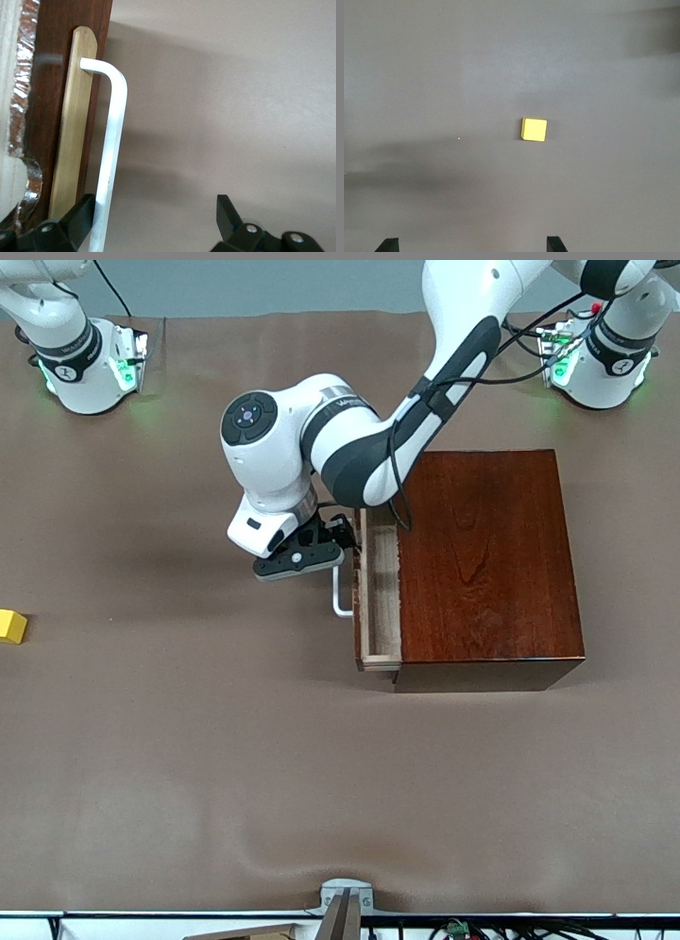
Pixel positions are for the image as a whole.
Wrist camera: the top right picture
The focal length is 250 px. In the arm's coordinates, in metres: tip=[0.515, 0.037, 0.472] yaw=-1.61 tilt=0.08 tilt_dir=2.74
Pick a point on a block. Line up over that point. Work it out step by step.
Block: at (535, 129)
Where the gripper would land: (489, 137)
Error right in the image ≈ 0.108 m
Error up in the image ≈ 0.025 m
Image right, in the arm's axes = (cos(yaw), sin(yaw)) = (cos(-1.61), sin(-1.61)) = (-0.039, -0.999)
Image up, in the arm's axes = (-sin(yaw), cos(yaw)) = (0.999, -0.039)
Move = error right × image right + error up × image up = 0.108 × (-0.039, -0.999) + 0.025 × (0.999, -0.039) = (0.021, -0.109) m
Target = tip + move = (0.515, 0.037) + (0.021, -0.109) = (0.536, -0.072) m
Length of the move = √(0.021² + (-0.109)²) = 0.111 m
Lined up to begin with (within 0.02 m)? 0.111 ≥ 0.02, so no
